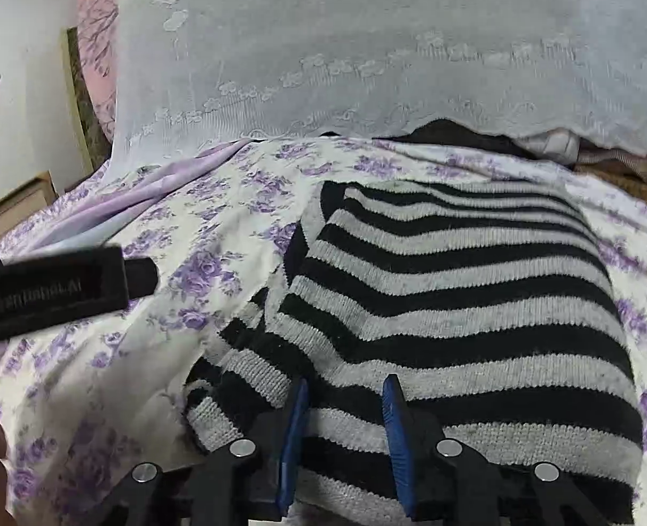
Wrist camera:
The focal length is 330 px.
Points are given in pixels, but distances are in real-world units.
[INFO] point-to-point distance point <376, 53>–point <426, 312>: 56.0 cm.
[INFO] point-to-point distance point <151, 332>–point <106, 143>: 154.6 cm.
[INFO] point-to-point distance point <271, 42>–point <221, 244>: 54.4 cm.
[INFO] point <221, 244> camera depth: 27.8 cm.
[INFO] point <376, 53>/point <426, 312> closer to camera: Point <426, 312>.
